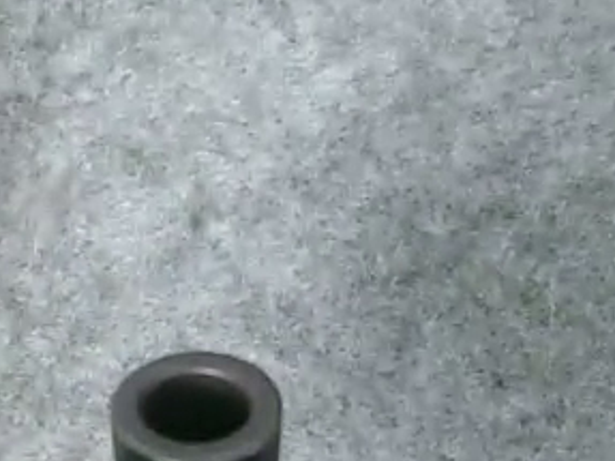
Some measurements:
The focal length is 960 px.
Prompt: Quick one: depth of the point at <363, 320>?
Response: 220 millimetres

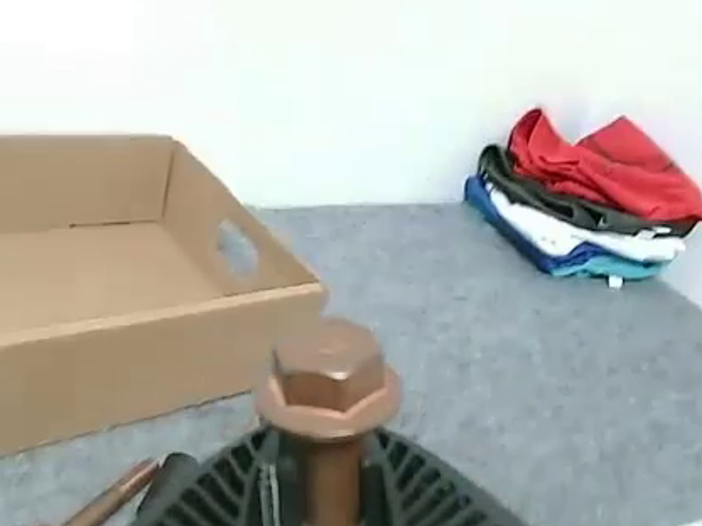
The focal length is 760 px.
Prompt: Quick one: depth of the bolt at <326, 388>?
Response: 104 millimetres

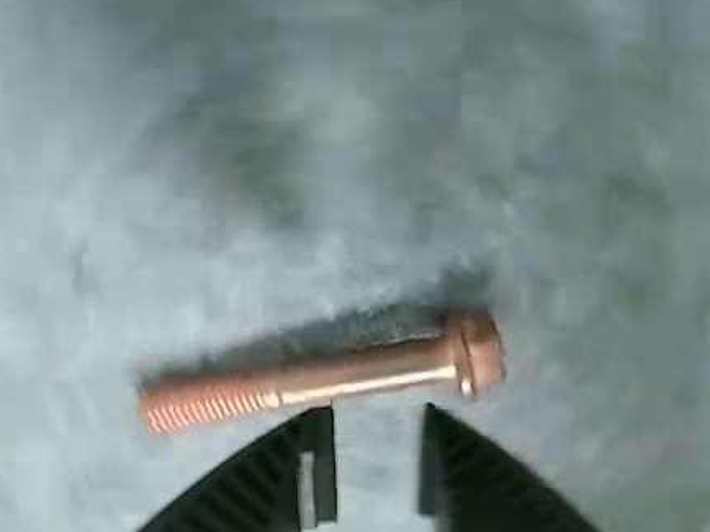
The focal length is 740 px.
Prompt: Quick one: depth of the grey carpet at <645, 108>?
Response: 135 millimetres

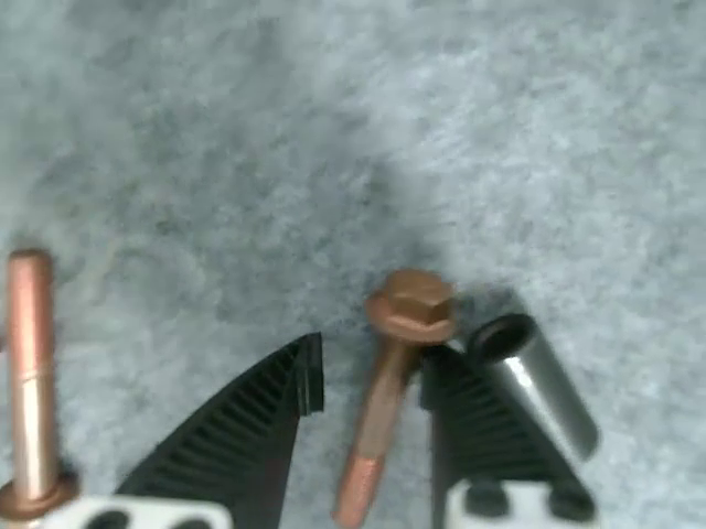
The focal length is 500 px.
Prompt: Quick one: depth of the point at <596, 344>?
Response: 121 millimetres

